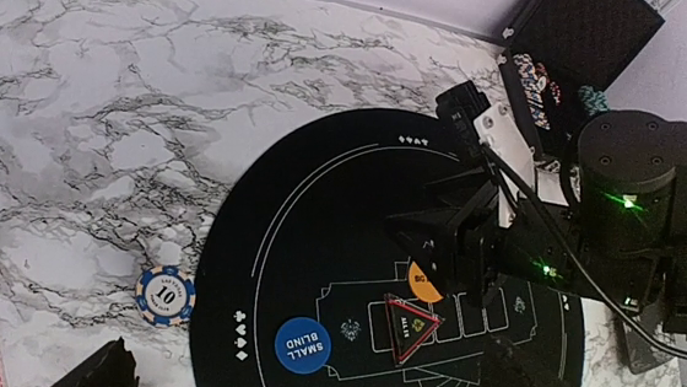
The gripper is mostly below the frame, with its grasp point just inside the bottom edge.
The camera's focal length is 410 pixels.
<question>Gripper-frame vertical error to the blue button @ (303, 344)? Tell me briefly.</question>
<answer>Go 19.1cm down.</answer>
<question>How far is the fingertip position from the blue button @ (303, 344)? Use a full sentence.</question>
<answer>The Euclidean distance from the gripper fingertips to the blue button @ (303, 344) is 25.0cm.</answer>
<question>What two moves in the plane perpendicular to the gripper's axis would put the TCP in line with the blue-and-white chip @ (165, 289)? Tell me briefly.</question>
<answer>You'd move 9.3cm to the left and 10.2cm down.</answer>
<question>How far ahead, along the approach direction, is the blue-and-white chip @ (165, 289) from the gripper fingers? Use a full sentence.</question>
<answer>For the fingertips to be even with the blue-and-white chip @ (165, 289), the arm must advance 13.2cm.</answer>
